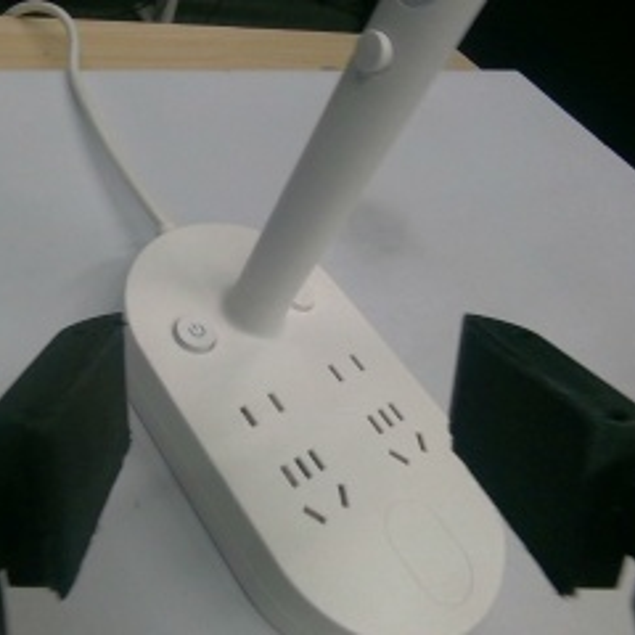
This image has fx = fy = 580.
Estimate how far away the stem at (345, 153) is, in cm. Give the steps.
True span ≈ 2.0 cm
Endpoints: (313, 133), (373, 171)
Span in pixels = √((373 − 313)² + (171 − 133)²) = 71 px
Distance from the camera = focal length × true span / span in pixels = 580 × 2.0 / 71 = 16.3 cm
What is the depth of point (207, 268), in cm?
23.3
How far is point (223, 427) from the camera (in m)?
0.191
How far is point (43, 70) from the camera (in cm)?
32.9
